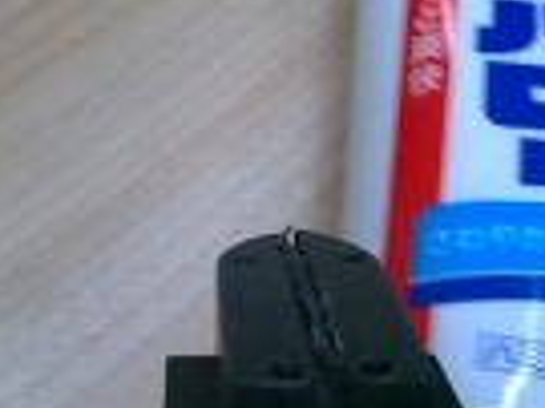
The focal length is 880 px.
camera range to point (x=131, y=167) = 14.6 centimeters
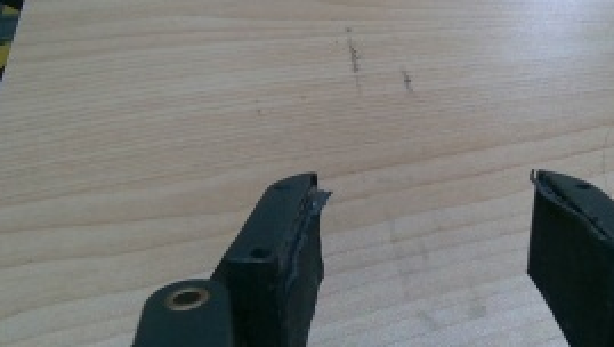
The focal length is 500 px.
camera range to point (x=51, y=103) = 22.1 centimeters
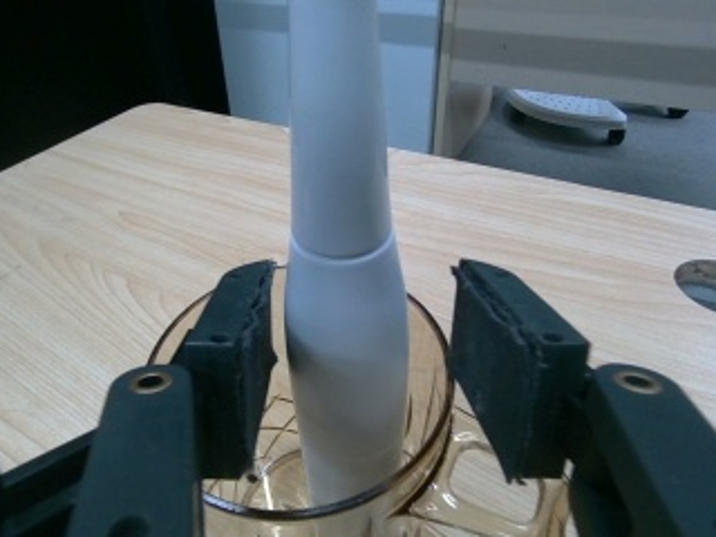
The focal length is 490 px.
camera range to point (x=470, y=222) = 34.0 centimeters
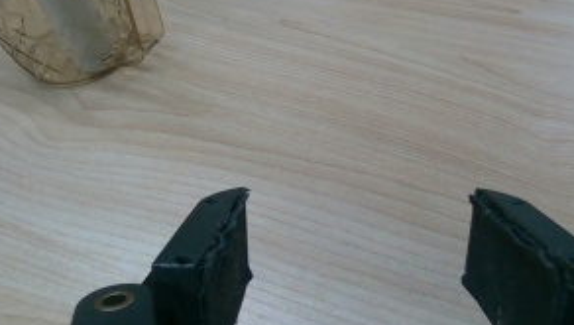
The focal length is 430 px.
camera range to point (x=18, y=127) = 24.5 centimeters
